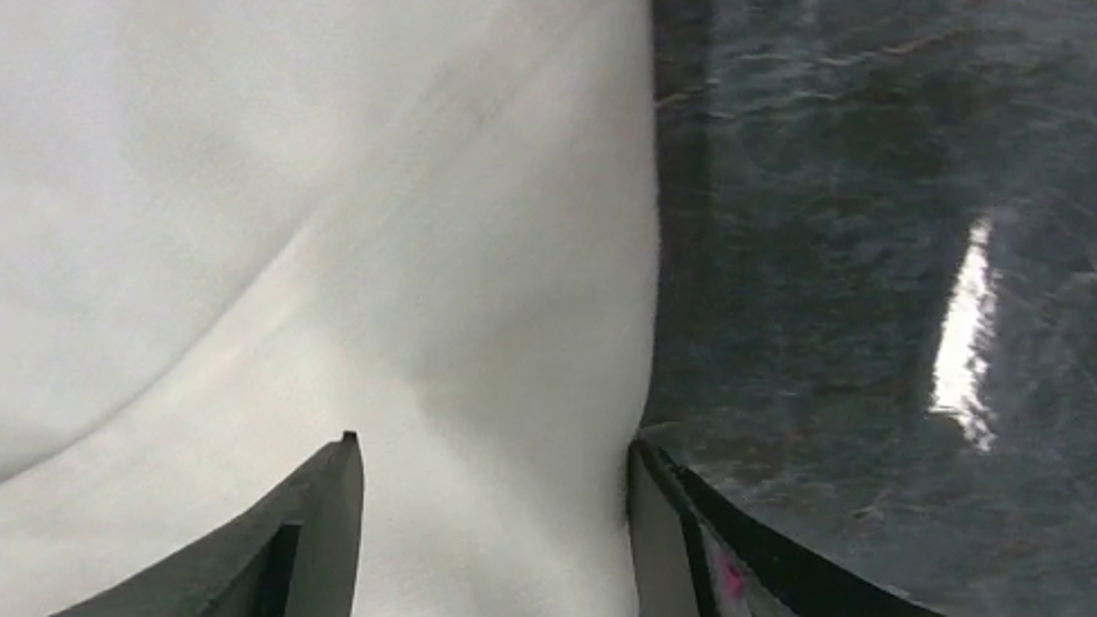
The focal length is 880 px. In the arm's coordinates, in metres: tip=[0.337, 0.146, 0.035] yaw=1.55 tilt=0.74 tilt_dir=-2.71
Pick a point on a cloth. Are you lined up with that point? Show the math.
Cloth: at (223, 126)
Going straight down, the gripper lands at: (527, 433)
Offset right in the image ≈ -0.067 m
Offset up in the image ≈ 0.057 m
Image right, in the arm's axes = (cos(yaw), sin(yaw)) = (cos(1.55), sin(1.55)) = (0.021, 1.000)
Image up, in the arm's axes = (-sin(yaw), cos(yaw)) = (-1.000, 0.021)
Move = offset right × image right + offset up × image up = -0.067 × (0.021, 1.000) + 0.057 × (-1.000, 0.021) = (-0.058, -0.066) m
New position = tip + move = (0.337, 0.146) + (-0.058, -0.066) = (0.279, 0.080) m
Length of the move = √((-0.058)² + (-0.066)²) = 0.088 m
Lined up (within 0.02 m)? 0.088 ≥ 0.02, so no
